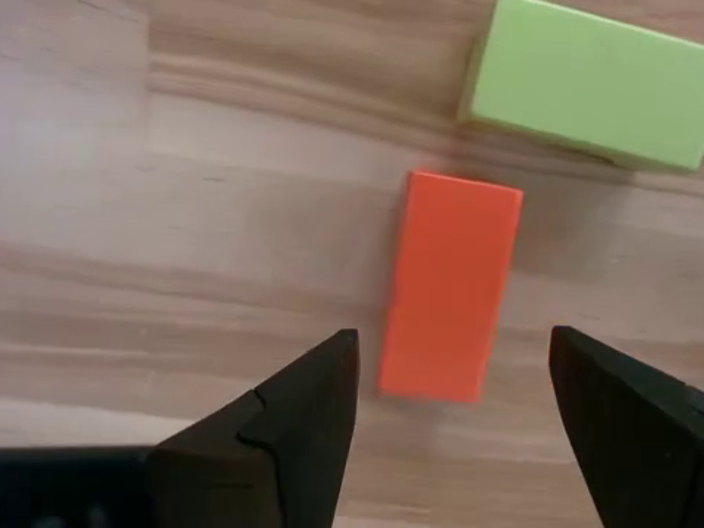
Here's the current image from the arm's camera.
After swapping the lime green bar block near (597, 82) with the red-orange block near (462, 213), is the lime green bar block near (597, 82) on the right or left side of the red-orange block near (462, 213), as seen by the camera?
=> Left.
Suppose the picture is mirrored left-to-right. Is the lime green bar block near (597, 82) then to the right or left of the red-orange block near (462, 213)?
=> Left.
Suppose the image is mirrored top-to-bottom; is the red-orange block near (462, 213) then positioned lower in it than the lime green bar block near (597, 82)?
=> No.
